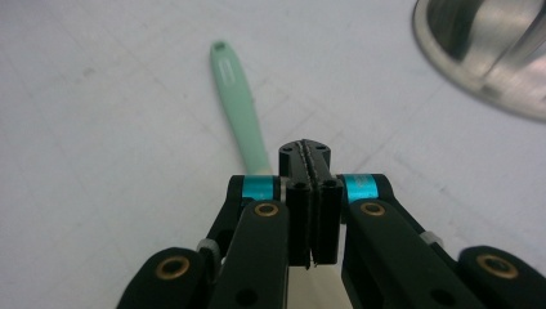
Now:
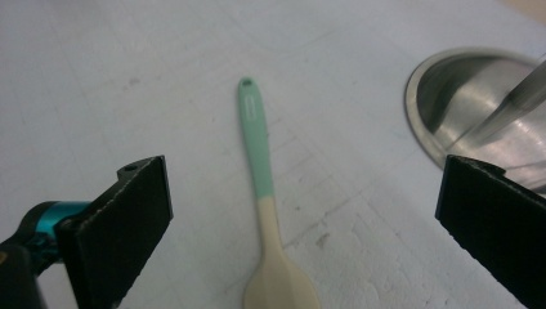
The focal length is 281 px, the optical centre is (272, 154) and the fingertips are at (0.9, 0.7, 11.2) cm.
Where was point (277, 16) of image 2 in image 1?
out of view
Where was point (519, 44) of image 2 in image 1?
out of view
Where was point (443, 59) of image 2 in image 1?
out of view
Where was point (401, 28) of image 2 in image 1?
out of view
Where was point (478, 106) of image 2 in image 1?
[508, 23]
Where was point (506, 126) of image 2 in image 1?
out of view
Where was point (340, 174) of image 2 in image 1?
[351, 129]
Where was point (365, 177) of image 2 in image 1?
[384, 126]
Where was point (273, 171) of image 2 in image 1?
[266, 141]
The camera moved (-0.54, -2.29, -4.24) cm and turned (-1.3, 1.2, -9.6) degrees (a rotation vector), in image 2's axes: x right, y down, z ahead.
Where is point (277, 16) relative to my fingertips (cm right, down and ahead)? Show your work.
Same point in image 1: out of view, so can't triangulate
Estimated depth ~ 27.4 cm
Right of the camera = (x - centre x) * depth / focal length = (277 - 272) * 27.4 / 281 = 0.5 cm
Down from the camera = (y - centre y) * depth / focal length = (16 - 154) * 27.4 / 281 = -13.5 cm
Offset = (right, down, depth) - fingertips = (0.5, -13.5, 27.4) - (0.9, 0.7, 11.2) = (-0.4, -14.2, 16.2) cm
Would the fingertips close on that exact spot? no
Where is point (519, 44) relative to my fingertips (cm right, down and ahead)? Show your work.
Same point in image 1: out of view, so can't triangulate
Estimated depth ~ 24.6 cm
Right of the camera ~ 21.8 cm
Down from the camera ~ -9.7 cm
Offset = (right, down, depth) - fingertips = (21.8, -9.7, 24.6) - (0.9, 0.7, 11.2) = (20.9, -10.4, 13.4) cm
Would the fingertips close on that exact spot? no
